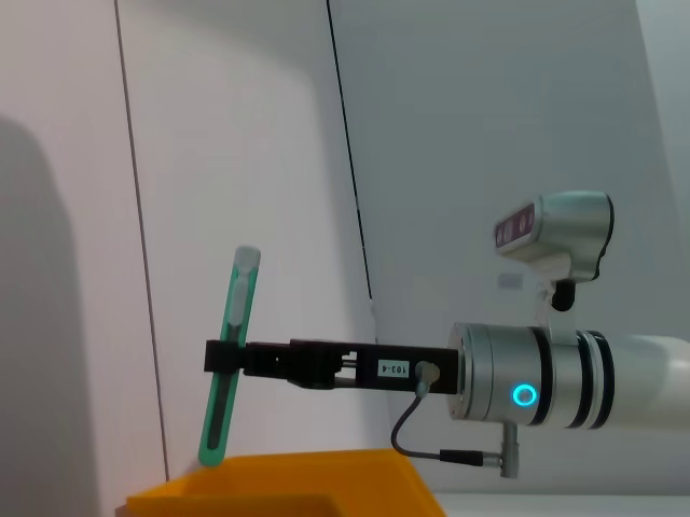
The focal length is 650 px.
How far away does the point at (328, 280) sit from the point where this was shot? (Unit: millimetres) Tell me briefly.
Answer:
The distance from the camera to the point at (328, 280) is 850 mm.
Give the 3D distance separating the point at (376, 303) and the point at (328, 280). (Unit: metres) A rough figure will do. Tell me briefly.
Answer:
The distance separating the point at (376, 303) and the point at (328, 280) is roughly 0.11 m.
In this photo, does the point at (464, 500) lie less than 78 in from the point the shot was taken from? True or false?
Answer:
true
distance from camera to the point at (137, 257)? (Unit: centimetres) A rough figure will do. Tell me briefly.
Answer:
The camera is separated from the point at (137, 257) by 59 cm.
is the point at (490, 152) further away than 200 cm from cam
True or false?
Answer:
false
